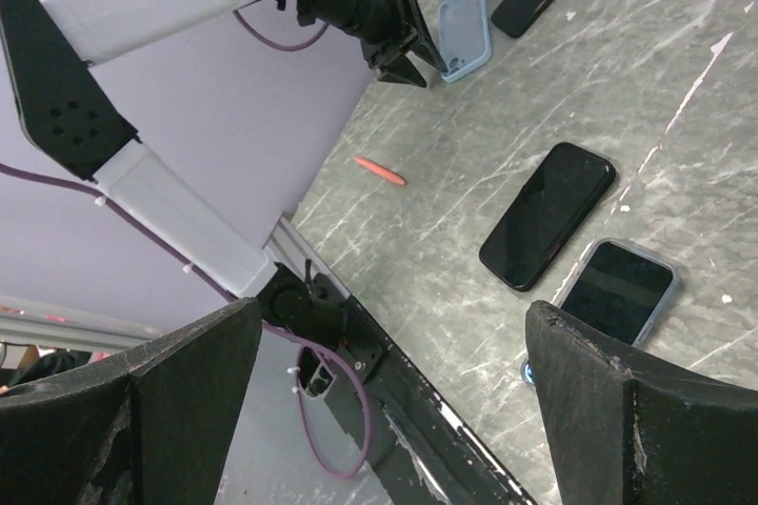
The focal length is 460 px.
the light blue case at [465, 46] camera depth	635 mm
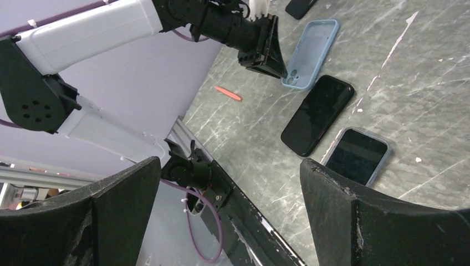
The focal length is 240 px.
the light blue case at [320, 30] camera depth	501 mm
